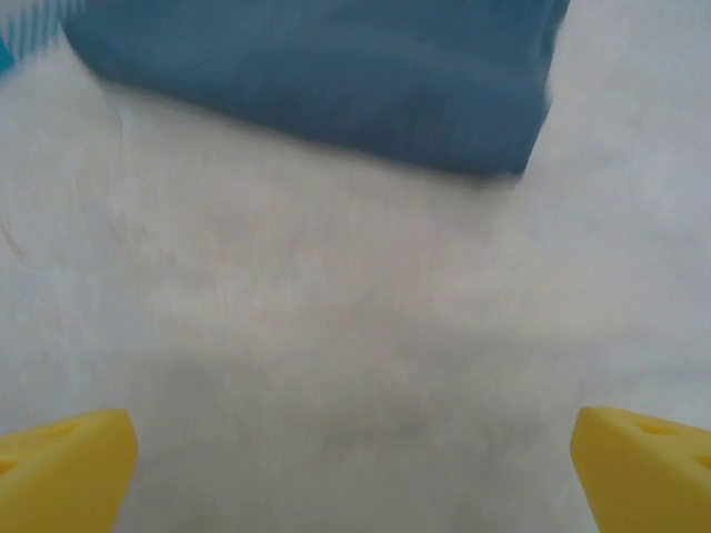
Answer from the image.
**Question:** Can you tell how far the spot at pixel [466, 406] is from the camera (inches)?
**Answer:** It's roughly 5.5 inches from the lens.

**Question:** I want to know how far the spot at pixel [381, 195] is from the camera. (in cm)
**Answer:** The depth is 19.3 centimetres.

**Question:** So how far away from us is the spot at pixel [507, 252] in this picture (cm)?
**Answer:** 17.7 centimetres.

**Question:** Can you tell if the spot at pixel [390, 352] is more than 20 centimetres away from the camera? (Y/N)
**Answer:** N.

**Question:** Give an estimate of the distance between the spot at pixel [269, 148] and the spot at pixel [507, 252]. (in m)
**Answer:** I get 0.119 metres.

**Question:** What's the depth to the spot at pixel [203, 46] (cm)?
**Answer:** Around 22.7 centimetres.

